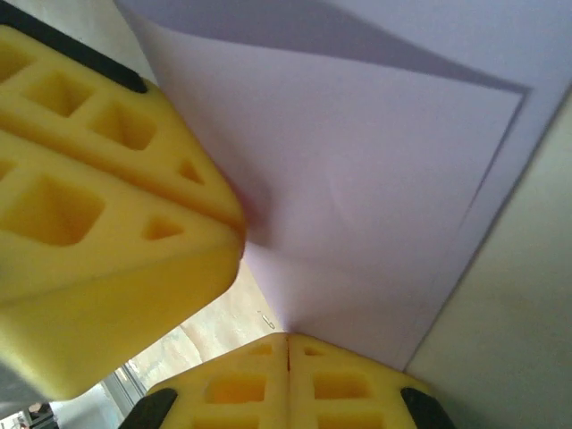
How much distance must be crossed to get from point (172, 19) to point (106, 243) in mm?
76

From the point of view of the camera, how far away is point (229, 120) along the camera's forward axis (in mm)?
90

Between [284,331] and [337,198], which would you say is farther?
[284,331]

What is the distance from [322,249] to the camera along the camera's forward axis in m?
0.08

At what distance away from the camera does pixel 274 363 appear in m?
0.07

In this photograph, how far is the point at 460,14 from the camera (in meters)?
0.05

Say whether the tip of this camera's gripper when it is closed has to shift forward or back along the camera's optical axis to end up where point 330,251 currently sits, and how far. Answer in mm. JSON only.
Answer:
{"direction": "back", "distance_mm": 17}

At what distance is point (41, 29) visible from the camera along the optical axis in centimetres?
6.9

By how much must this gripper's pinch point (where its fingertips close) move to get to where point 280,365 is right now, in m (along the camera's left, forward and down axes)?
(0.002, -0.021, -0.005)

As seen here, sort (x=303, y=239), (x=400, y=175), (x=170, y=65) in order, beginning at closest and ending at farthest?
(x=400, y=175) → (x=303, y=239) → (x=170, y=65)

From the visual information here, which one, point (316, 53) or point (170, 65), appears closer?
point (316, 53)

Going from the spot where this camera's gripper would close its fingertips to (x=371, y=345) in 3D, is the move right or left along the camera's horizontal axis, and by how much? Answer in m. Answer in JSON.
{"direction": "right", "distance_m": 0.017}

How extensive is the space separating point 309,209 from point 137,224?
37mm

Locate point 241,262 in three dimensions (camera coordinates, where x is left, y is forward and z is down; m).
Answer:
(0.013, 0.101, 0.013)

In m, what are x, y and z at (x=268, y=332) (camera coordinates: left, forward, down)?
(0.005, 0.101, 0.033)

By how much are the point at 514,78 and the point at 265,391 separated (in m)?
0.06

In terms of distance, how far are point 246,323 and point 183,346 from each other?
2.12 inches

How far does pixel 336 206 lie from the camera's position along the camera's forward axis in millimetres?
72

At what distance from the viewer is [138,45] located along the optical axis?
4.42 inches

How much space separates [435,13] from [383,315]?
0.05 m

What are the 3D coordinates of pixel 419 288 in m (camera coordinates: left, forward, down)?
(-0.024, 0.063, 0.013)

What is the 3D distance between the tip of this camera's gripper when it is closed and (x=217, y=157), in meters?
0.06

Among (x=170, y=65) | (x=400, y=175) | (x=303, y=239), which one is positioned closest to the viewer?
(x=400, y=175)

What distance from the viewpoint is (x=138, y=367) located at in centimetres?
20.3

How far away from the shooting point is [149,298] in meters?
0.06

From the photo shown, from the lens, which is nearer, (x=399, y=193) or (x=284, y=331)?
(x=399, y=193)

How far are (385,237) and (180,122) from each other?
0.156ft
